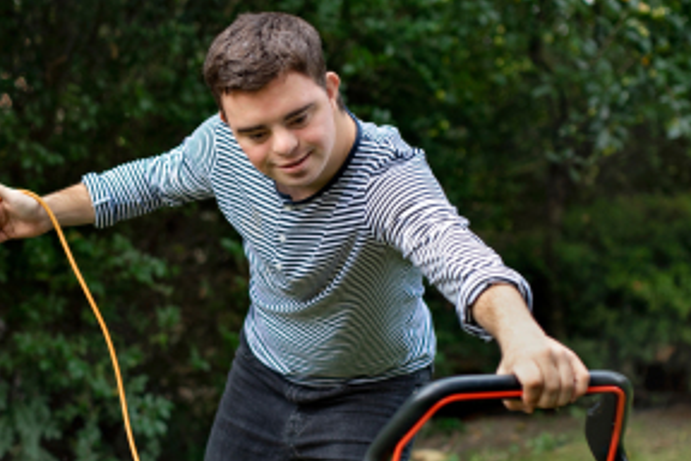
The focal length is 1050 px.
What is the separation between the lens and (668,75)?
5299mm

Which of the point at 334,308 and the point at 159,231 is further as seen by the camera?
the point at 159,231

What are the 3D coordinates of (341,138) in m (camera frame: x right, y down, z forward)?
(-0.01, -0.20, 2.32)

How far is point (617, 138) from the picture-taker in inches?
219

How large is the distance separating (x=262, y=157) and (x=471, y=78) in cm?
409

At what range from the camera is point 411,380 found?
257cm

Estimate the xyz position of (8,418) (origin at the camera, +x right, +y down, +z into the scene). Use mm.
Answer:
(-1632, 909, 4944)

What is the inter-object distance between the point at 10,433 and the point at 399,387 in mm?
2994

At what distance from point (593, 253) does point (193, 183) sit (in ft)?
15.3

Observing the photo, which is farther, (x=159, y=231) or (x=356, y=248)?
(x=159, y=231)

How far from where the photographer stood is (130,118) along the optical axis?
16.6 feet

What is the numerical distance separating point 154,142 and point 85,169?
366mm

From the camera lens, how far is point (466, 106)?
6097 millimetres

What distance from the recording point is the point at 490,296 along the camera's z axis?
184cm

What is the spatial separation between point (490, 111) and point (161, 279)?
102 inches

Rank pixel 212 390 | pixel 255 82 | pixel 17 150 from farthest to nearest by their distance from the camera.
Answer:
1. pixel 212 390
2. pixel 17 150
3. pixel 255 82

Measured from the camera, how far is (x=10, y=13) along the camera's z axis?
4809mm

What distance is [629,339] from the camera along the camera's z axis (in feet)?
22.2

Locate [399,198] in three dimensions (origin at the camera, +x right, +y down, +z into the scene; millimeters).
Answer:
(111, -66, 2210)

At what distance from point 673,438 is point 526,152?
7.08 feet

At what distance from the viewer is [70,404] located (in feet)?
16.5

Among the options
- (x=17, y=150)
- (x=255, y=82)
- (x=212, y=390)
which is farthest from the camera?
(x=212, y=390)
